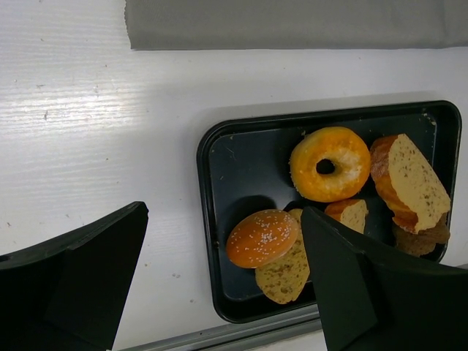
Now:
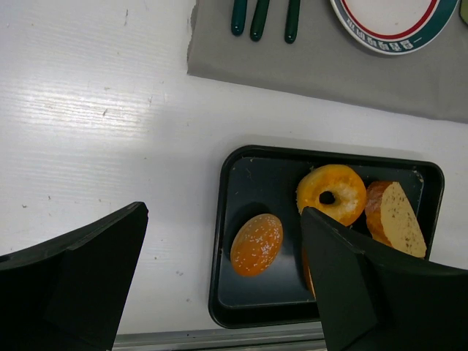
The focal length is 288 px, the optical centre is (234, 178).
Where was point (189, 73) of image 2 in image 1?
[133, 48]
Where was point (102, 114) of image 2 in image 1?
[43, 118]
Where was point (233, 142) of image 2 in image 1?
[206, 120]
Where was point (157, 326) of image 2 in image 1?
[164, 332]
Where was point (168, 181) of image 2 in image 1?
[140, 180]
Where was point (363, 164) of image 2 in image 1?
[362, 117]
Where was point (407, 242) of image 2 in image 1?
[427, 200]
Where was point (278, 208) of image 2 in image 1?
[271, 185]
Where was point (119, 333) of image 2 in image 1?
[125, 346]
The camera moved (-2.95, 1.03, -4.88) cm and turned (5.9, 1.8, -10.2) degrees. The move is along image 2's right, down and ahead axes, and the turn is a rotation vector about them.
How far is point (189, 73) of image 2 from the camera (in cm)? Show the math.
In image 1: (133, 48)
Lens distortion: small
With the camera's turn undone = (133, 48) rotated by (-5.9, -1.8, 10.2) degrees = (149, 65)
Shift in x = 149 − 189 = -40 px
Pixels from centre = 149 − 234 = -85 px
Depth = (focal length × move right − pixels from centre × move ahead) ÷ shift = (288 × (-2.95) − (-85) × (-4.88)) ÷ (-40) = (-849.6 − 414.8) ÷ (-40) = -1264.4 ÷ (-40) = 31.6 cm
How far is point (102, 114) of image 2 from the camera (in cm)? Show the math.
In image 1: (43, 118)
Lens distortion: small
With the camera's turn undone = (43, 118) rotated by (-5.9, -1.8, 10.2) degrees = (45, 114)
Shift in x = 45 − 102 = -57 px
Pixels from centre = 45 − 234 = -189 px
Depth = (focal length × move right − pixels from centre × move ahead) ÷ shift = (288 × (-2.95) − (-189) × (-4.88)) ÷ (-57) = (-849.6 − 922.32) ÷ (-57) = -1771.92 ÷ (-57) = 31.1 cm
